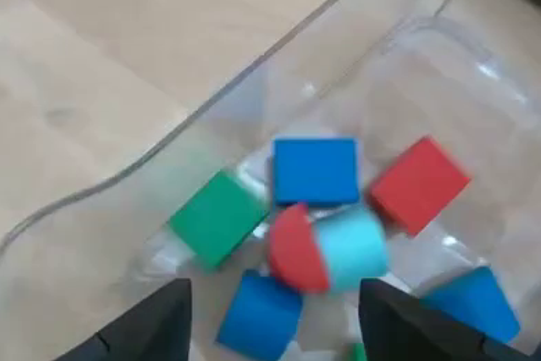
If you tore the picture into two strips with a vertical tear separating the blue cube at column 316, row 161 from the red block at column 422, row 180, which strip would the red block at column 422, row 180 be on, the right or left strip? Answer: right
Viewed from the camera, which direction does the blue cube at column 316, row 161 move if it trades places with the green cube at column 223, row 213: right or left? Answer: left
After flipping this image so top swaps with bottom, is the red block at column 422, row 180 on the left or right? Answer: right
